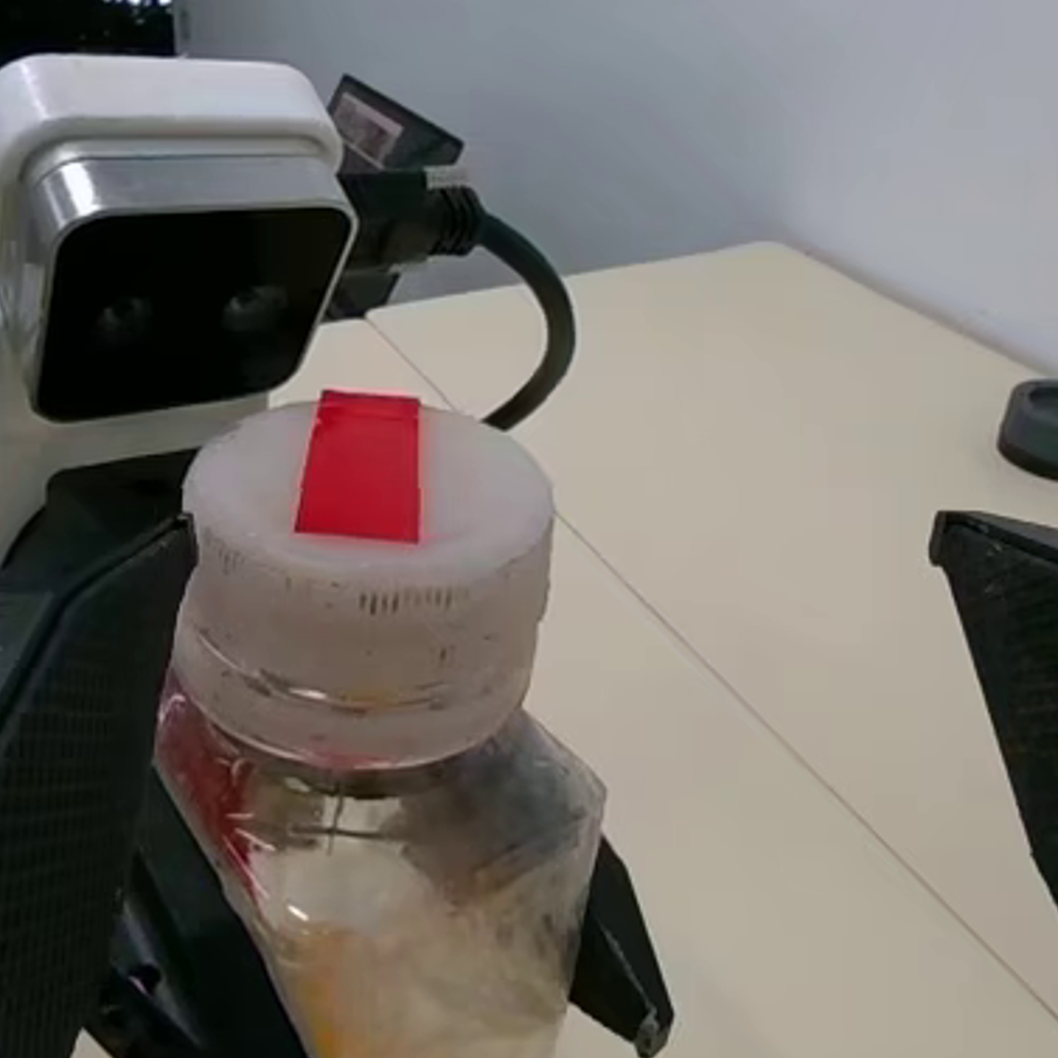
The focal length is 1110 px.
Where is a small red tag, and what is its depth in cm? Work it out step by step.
Position in the image: (360, 484)
Endpoints: (307, 461), (416, 471)
Apparent size = sqrt((416 - 307)^2 + (471 - 461)^2) = 109 px
Physical size: about 1.2 cm
Depth = focal length * physical size / apparent size = 1110 * 1.2 / 109 = 12.2 cm
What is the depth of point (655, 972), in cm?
12.9
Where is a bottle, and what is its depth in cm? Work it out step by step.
Position in the image: (397, 829)
Endpoints: (175, 796), (545, 731)
Apparent size = sqrt((545 - 175)^2 + (796 - 731)^2) = 376 px
Physical size: about 4.3 cm
Depth = focal length * physical size / apparent size = 1110 * 4.3 / 376 = 12.7 cm
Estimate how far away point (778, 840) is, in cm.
39.4
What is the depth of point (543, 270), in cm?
19.8
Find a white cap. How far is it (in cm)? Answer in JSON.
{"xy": [335, 652], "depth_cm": 10.9}
